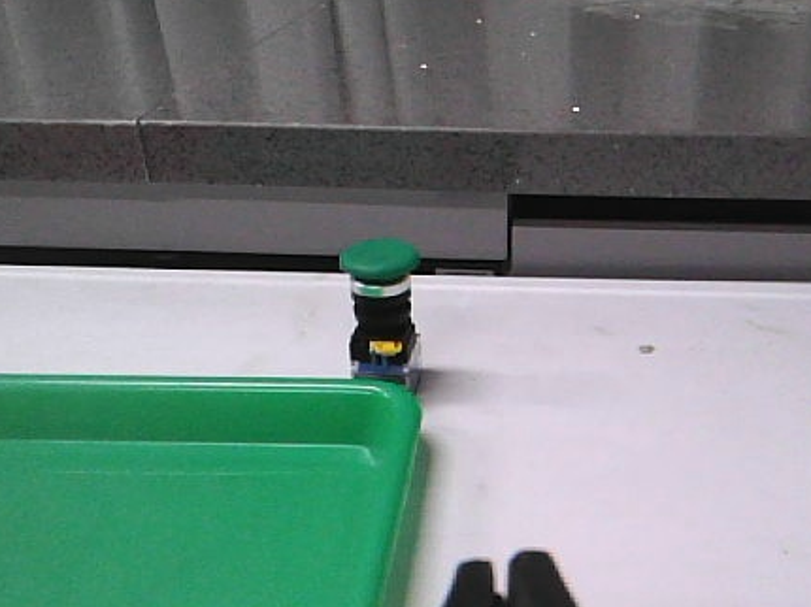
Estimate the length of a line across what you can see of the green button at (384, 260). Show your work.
True size ≈ 3.6 cm
Opposite edges: (340, 260), (417, 260)
Size in pixels = 417 − 340 = 77 px
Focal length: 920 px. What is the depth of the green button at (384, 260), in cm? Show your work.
Distance from the camera = focal length × true size ÷ size in pixels = 920 × 3.6 ÷ 77 = 43.0 cm
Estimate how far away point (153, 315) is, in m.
0.56
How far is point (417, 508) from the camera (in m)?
0.40
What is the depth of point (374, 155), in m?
0.56
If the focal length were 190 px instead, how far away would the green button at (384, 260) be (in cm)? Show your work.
Distance from the camera = focal length × true size ÷ size in pixels = 190 × 3.6 ÷ 77 = 8.9 cm
